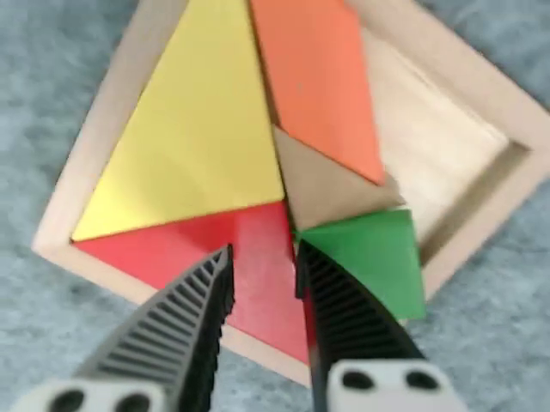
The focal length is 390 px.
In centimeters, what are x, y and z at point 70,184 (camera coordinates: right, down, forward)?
(-5.9, -0.6, 11.8)

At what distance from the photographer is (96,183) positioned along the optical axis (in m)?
0.118

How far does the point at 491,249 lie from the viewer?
12.5 centimetres

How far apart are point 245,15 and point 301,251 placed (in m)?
0.066

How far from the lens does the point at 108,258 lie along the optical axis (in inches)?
5.11

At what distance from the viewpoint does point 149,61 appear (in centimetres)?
10.0

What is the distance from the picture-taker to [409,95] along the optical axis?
0.107 meters

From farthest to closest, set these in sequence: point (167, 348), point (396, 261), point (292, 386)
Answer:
1. point (292, 386)
2. point (396, 261)
3. point (167, 348)

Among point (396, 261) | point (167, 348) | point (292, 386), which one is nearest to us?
point (167, 348)

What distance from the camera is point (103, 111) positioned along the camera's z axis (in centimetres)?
10.7

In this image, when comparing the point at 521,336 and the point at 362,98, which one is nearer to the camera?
the point at 362,98

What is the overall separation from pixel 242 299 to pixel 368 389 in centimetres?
6.8

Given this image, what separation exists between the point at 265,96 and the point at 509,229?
0.085m

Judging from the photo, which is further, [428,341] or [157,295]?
[428,341]

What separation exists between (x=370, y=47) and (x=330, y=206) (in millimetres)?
45

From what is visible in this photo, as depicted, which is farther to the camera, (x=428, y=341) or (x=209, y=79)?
(x=428, y=341)

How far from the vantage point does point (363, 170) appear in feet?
0.369

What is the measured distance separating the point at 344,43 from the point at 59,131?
86 millimetres

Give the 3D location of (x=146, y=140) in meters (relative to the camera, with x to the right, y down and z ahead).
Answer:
(-0.034, -0.018, 0.111)

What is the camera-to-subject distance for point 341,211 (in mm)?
118

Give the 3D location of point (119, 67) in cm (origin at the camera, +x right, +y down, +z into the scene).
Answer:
(-3.8, -3.5, 10.1)

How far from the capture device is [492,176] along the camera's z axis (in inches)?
4.57

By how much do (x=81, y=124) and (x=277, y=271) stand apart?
0.249 ft
